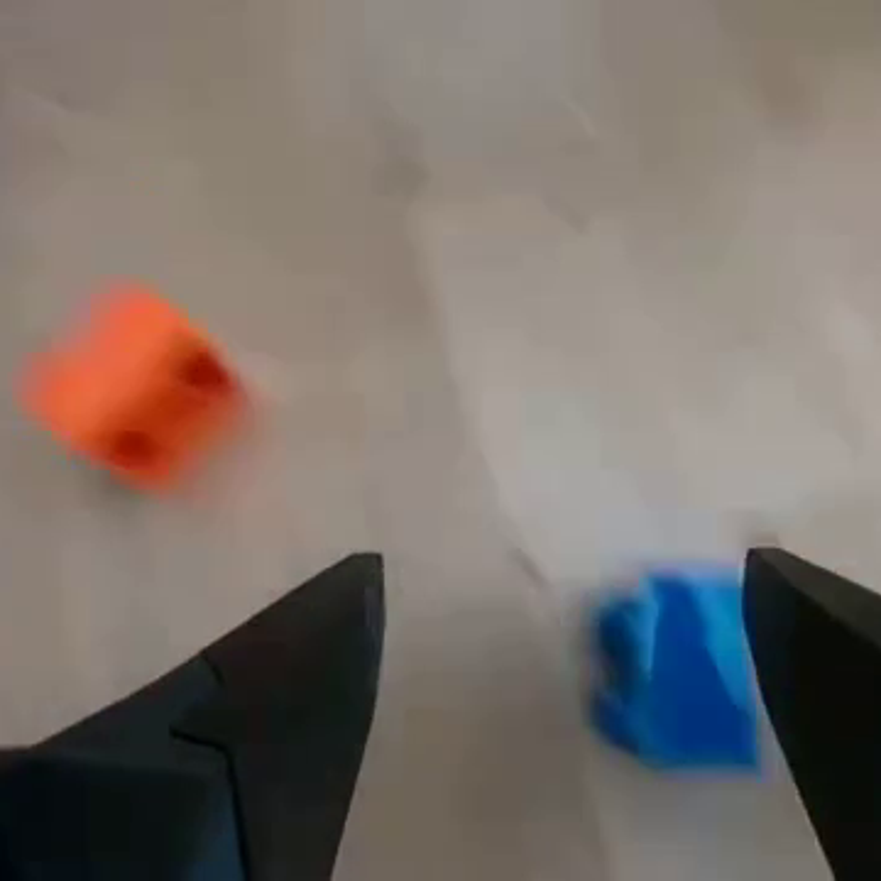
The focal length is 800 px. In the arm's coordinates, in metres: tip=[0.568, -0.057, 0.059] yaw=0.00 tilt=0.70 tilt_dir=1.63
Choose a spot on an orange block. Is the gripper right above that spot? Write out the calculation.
Orange block: pixel (130, 392)
Spot straight below the gripper: (550, 625)
Error right in the image ≈ -0.077 m
Error up in the image ≈ 0.038 m
Image right, in the arm's axes = (cos(yaw), sin(yaw)) = (cos(0.00), sin(0.00)) = (1.000, 0.000)
Image up, in the arm's axes = (-sin(yaw), cos(yaw)) = (0.000, 1.000)
Move = error right × image right + error up × image up = -0.077 × (1.000, 0.000) + 0.038 × (0.000, 1.000) = (-0.077, 0.038) m
Goal = tip + move = (0.568, -0.057) + (-0.077, 0.038) = (0.491, -0.019) m
Length of the move = √((-0.077)² + 0.038²) = 0.086 m
Lined up (within 0.02 m)? 0.086 ≥ 0.02, so no
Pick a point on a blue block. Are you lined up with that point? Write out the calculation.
Blue block: pixel (674, 713)
Spot straight below the gripper: (550, 625)
Error right in the image ≈ 0.018 m
Error up in the image ≈ -0.017 m
Image right, in the arm's axes = (cos(yaw), sin(yaw)) = (cos(0.00), sin(0.00)) = (1.000, 0.000)
Image up, in the arm's axes = (-sin(yaw), cos(yaw)) = (0.000, 1.000)
Move = error right × image right + error up × image up = 0.018 × (1.000, 0.000) + (-0.017) × (0.000, 1.000) = (0.018, -0.017) m
Goal = tip + move = (0.568, -0.057) + (0.018, -0.017) = (0.586, -0.074) m
Length of the move = √(0.018² + (-0.017)²) = 0.025 m
Lined up (within 0.02 m)? 0.025 ≥ 0.02, so no
